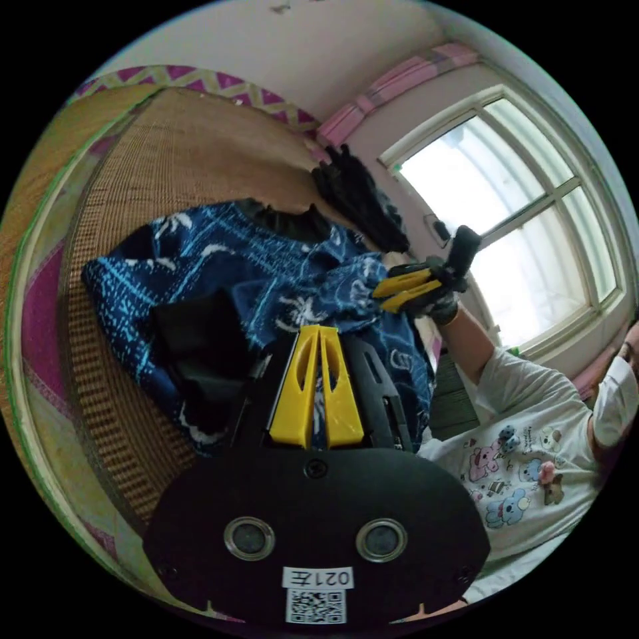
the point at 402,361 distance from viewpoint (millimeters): 421
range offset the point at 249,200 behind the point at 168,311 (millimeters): 163
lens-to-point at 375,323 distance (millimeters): 432
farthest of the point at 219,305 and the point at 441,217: point at 441,217
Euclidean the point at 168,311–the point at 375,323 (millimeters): 396
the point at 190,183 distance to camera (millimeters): 220
